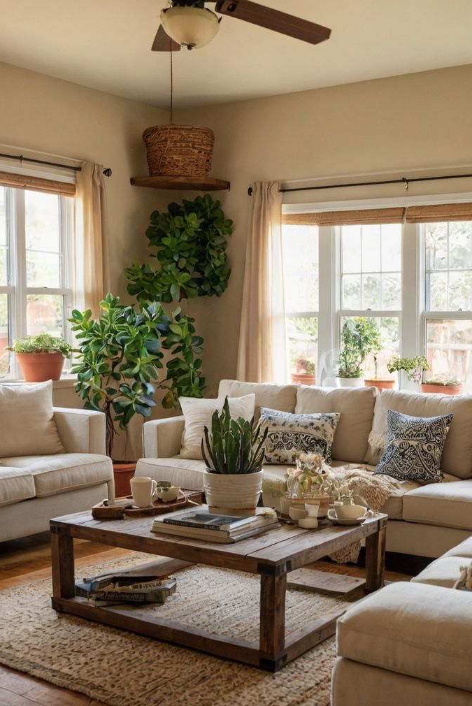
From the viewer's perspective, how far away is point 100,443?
494 centimetres

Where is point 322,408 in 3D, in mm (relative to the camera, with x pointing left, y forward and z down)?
(-532, 4873, 341)

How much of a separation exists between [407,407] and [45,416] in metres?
2.19

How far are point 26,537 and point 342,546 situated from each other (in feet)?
7.93

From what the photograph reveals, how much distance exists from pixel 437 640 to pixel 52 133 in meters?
4.57

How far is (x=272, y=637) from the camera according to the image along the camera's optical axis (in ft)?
9.14

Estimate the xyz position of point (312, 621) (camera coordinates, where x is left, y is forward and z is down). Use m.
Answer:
(-0.31, 3.25, 1.09)

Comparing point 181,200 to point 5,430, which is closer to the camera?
point 5,430

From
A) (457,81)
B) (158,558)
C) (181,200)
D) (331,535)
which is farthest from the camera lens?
(181,200)

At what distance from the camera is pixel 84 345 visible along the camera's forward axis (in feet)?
17.8

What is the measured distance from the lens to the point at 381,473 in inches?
170

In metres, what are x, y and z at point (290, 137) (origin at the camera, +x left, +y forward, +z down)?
(-0.41, 5.97, -1.63)

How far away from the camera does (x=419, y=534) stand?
3.95 meters

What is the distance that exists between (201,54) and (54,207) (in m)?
1.54

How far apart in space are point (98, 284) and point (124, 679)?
3.51m

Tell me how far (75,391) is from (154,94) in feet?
7.69

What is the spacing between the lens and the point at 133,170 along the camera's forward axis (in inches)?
246

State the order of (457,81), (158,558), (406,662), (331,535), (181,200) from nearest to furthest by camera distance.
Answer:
(406,662)
(331,535)
(158,558)
(457,81)
(181,200)

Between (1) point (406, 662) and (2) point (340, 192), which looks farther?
(2) point (340, 192)

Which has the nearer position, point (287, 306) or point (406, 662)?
point (406, 662)

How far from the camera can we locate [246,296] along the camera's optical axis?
6.09 m

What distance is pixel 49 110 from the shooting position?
217 inches

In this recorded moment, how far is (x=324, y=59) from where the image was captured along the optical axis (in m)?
5.13
